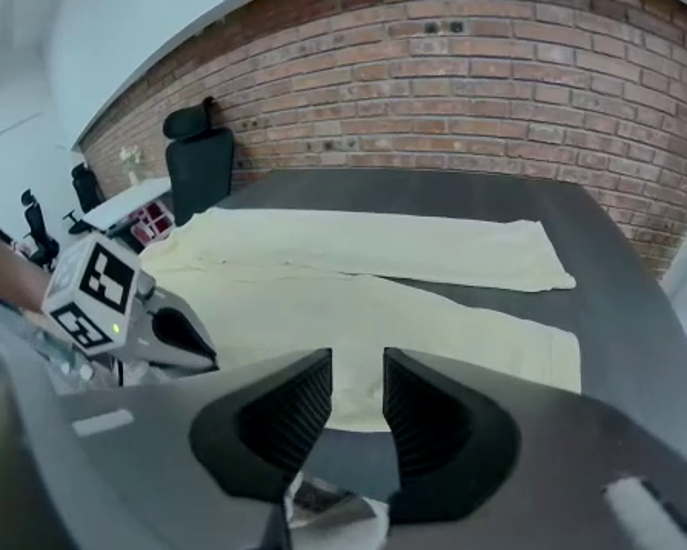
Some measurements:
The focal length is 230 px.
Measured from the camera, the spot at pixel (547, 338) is 231 mm away.
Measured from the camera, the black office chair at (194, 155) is 890 mm away.
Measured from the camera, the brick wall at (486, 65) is 408 mm away.
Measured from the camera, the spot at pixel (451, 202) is 521 mm away.
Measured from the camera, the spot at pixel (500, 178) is 579 mm away.
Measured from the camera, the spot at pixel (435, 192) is 565 mm away.
